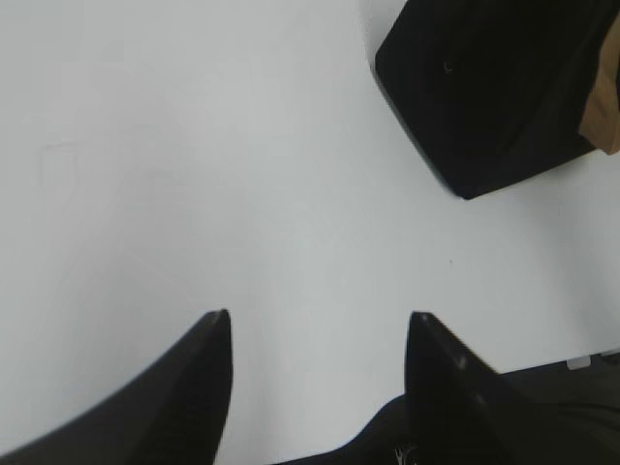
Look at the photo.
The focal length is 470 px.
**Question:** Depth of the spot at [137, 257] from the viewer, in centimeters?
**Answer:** 35

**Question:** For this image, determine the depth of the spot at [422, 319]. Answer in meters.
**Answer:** 0.11

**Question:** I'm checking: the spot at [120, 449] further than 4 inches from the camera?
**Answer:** no

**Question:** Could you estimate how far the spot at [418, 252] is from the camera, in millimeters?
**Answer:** 368

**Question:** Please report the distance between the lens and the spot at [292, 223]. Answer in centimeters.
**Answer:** 37

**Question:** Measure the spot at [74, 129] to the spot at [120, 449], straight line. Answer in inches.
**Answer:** 15

